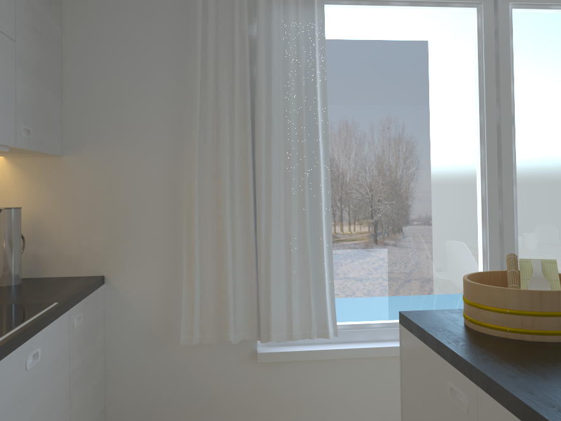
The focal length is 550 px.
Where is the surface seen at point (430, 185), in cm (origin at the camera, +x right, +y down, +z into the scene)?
(83, -14, 304)

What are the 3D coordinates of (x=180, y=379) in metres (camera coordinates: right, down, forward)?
(-0.50, 0.85, 2.87)

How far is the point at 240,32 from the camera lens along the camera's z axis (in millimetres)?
2766

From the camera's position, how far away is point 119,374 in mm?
2841

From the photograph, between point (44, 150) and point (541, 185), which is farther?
point (541, 185)

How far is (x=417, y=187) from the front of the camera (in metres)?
3.04

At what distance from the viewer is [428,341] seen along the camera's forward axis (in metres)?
1.62

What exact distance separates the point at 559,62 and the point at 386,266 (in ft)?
5.03

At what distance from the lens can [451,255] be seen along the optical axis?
307 centimetres

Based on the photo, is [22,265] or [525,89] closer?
[22,265]

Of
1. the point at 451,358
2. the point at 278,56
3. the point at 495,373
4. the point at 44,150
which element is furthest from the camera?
the point at 278,56

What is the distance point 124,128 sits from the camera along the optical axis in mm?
2796

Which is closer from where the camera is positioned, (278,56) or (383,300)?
(278,56)

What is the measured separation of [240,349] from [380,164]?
123 centimetres

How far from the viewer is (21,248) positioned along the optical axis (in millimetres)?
2776

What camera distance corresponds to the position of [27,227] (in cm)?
278

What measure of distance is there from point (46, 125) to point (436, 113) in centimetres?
201

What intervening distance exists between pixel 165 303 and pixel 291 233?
733mm

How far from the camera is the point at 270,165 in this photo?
2.76m

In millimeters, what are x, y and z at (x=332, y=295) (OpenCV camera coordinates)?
(266, 437, 2877)

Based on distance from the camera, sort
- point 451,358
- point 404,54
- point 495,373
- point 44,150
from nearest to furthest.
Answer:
point 495,373 → point 451,358 → point 44,150 → point 404,54

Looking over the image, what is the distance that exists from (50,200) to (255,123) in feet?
3.57

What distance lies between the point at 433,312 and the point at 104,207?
1716mm
